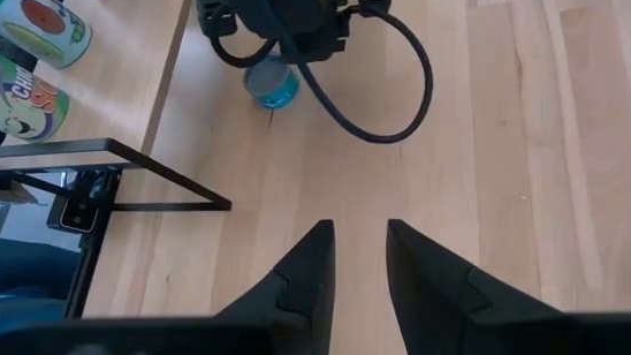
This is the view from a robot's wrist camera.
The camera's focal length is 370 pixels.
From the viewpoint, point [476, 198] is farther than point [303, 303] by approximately 29.5 centimetres.
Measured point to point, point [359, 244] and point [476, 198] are 12.3 centimetres apart.
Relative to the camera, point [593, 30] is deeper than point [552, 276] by 5.9 centimetres.
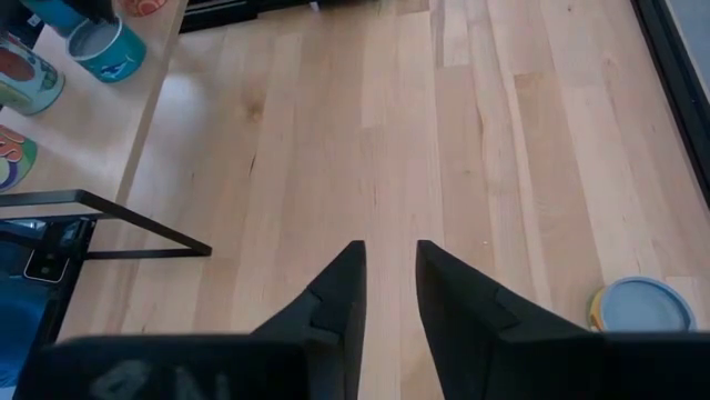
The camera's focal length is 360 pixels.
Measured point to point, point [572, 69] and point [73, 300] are 68.3 centimetres apart.
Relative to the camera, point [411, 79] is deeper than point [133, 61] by 10.2 centimetres.
